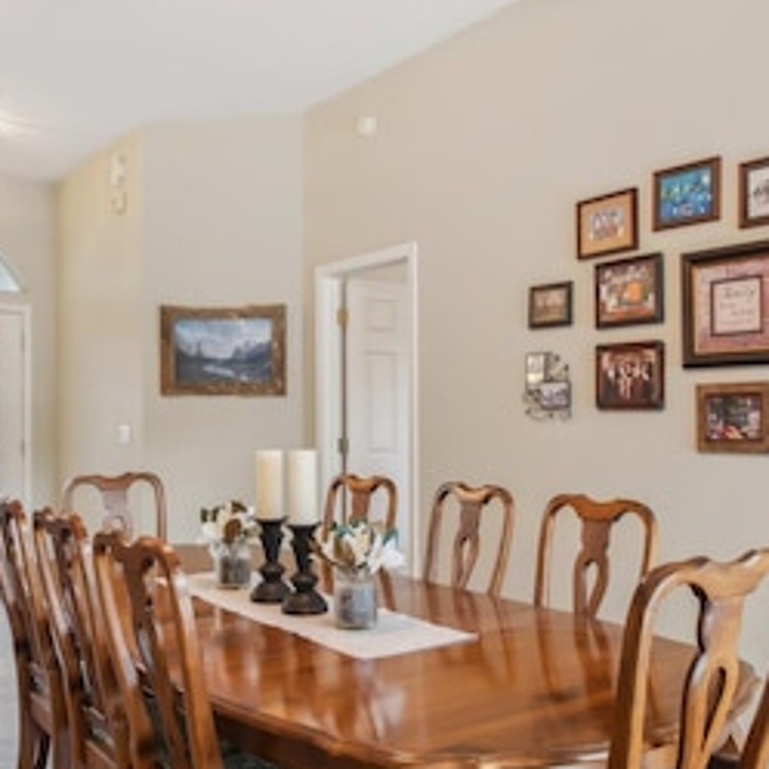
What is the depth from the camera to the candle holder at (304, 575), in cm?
225.2
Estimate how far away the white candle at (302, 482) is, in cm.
221.7
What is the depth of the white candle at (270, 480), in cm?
225.2
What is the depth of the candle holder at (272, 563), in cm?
237.1
